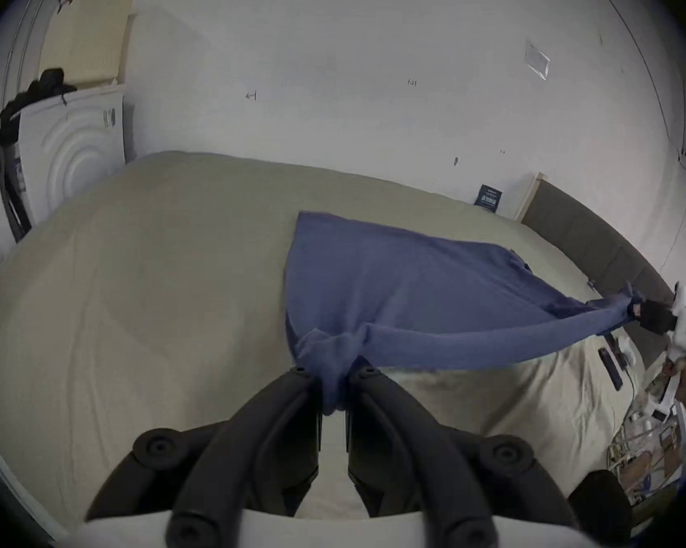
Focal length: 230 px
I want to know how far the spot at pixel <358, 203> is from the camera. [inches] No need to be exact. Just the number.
25
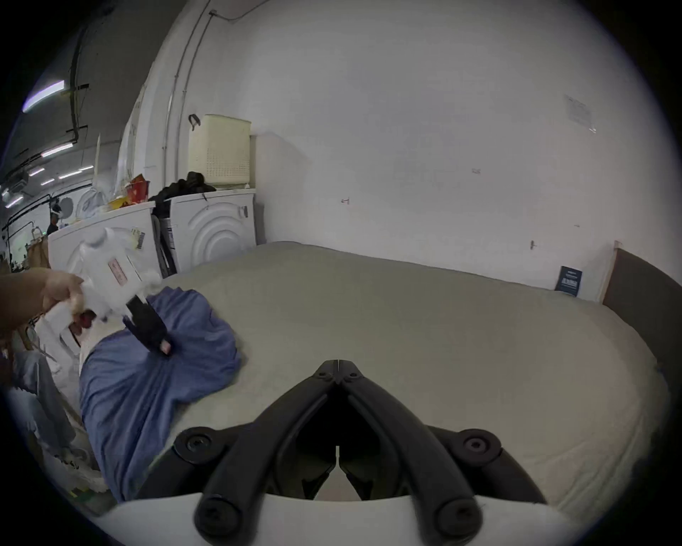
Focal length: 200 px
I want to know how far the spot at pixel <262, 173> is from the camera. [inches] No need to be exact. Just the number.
48
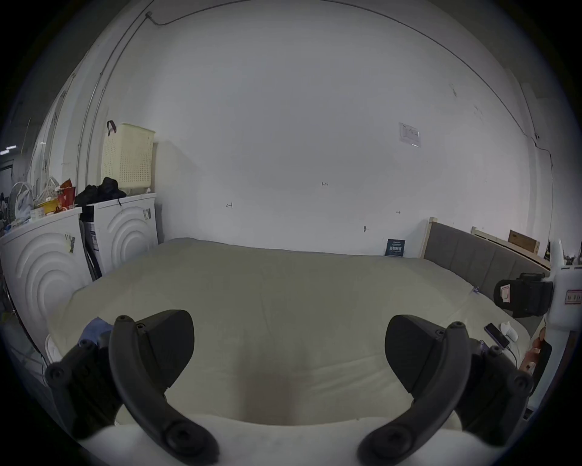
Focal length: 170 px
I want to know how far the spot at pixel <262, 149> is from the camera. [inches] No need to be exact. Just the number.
41
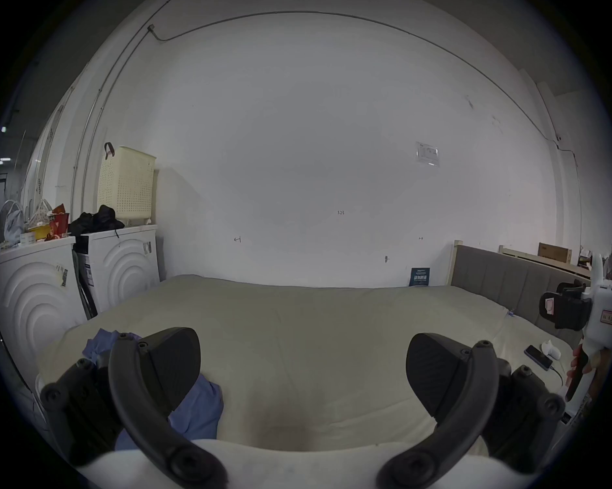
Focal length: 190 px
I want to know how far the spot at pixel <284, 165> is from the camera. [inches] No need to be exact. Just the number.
42
